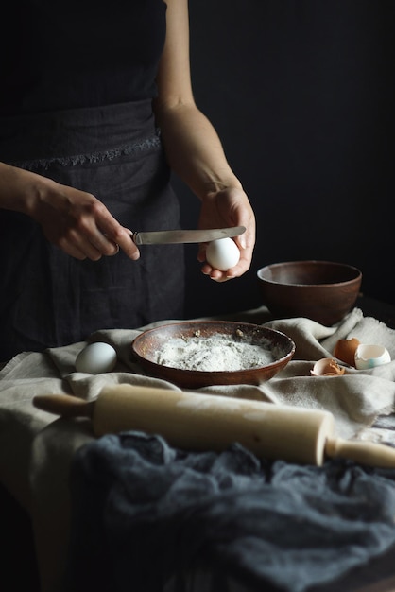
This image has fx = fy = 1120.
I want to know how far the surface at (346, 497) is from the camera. 1.12 m
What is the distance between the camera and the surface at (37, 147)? 1.71 m
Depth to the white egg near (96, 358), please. 1.48 m
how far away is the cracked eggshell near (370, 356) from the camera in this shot 1.50 m
